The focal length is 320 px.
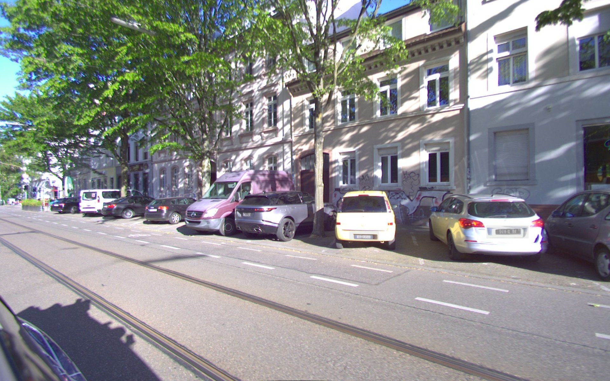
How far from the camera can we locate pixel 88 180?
4229cm

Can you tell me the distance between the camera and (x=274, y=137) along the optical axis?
63.1ft

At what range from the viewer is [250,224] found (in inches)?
403

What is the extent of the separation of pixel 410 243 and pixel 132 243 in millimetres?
8536

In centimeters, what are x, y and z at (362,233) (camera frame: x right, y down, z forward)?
(171, 117, 866)

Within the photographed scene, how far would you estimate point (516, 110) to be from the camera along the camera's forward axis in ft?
36.8

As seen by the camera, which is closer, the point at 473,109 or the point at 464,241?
the point at 464,241

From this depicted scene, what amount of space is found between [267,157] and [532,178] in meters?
13.5

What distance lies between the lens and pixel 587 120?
998cm

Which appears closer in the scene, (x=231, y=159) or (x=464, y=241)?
(x=464, y=241)

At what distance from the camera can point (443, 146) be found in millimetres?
12951

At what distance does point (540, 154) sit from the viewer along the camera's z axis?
35.4 feet

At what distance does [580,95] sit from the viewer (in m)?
10.1

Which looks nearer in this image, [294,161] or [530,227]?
[530,227]

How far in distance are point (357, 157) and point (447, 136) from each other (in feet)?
13.7

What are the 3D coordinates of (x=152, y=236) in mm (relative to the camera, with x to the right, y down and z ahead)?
(-5792, 1780, 12469)

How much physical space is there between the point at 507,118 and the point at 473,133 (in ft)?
3.84

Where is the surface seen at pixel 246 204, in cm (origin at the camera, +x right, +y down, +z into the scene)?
(-180, 50, 1051)

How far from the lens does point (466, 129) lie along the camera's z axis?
12310mm

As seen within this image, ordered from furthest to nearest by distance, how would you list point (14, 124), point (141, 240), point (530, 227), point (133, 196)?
point (14, 124), point (133, 196), point (141, 240), point (530, 227)

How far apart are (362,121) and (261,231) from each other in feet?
25.3

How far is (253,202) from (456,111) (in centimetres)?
865

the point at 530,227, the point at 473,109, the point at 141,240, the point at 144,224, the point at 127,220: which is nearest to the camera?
the point at 530,227
